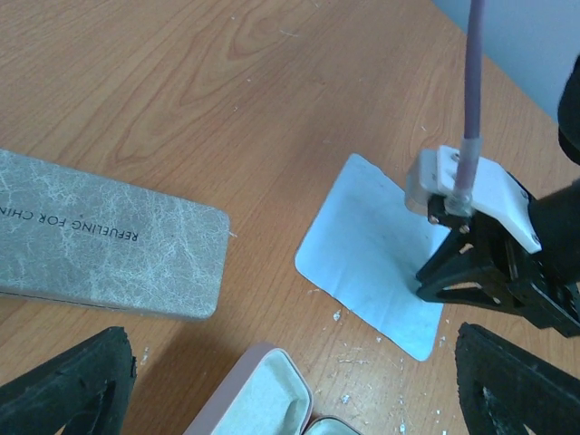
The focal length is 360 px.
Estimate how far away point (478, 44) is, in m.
0.164
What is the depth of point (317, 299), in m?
0.261
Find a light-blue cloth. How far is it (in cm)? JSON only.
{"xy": [363, 251], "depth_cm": 29.5}
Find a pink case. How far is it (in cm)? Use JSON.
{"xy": [220, 402], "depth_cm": 16.9}
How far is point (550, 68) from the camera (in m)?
0.539
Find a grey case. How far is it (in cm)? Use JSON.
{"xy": [87, 239], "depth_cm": 17.5}
